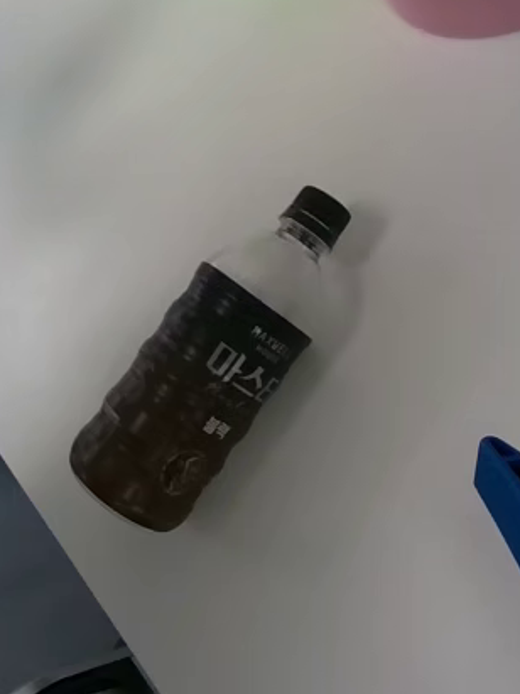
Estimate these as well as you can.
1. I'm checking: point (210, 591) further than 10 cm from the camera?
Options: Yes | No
Yes
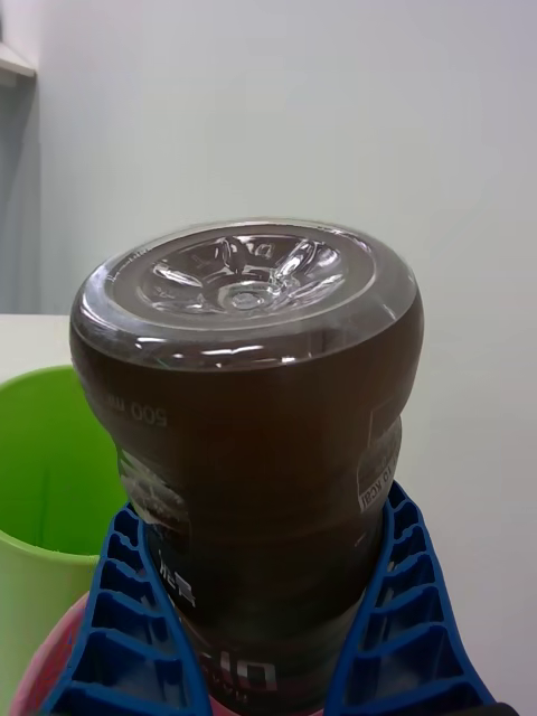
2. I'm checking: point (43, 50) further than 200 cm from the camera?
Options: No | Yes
No
